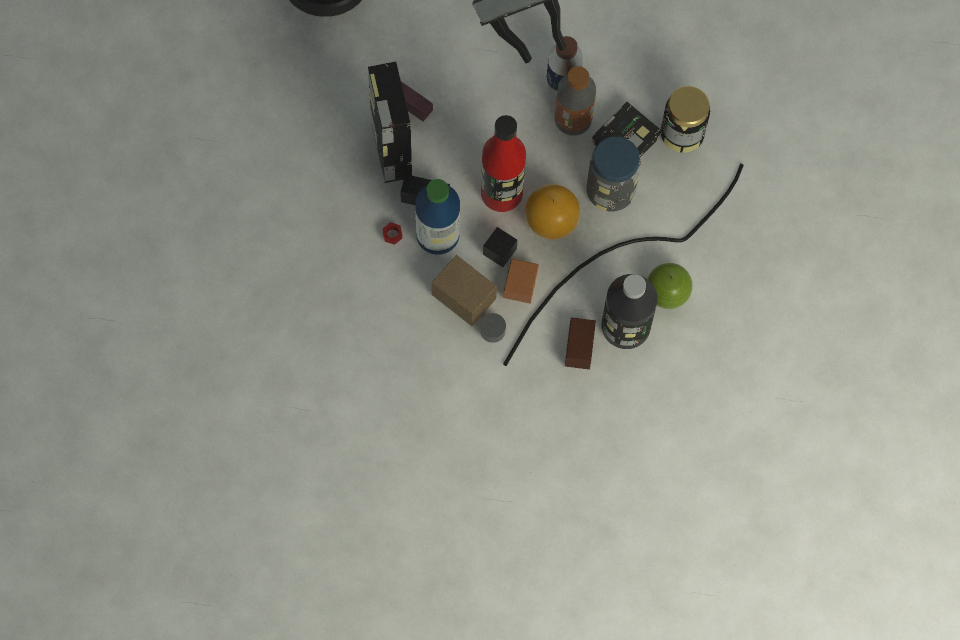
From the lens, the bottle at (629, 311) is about 326 centimeters away.
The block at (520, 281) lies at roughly 337 centimeters from the camera.
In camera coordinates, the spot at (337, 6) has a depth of 351 centimeters.
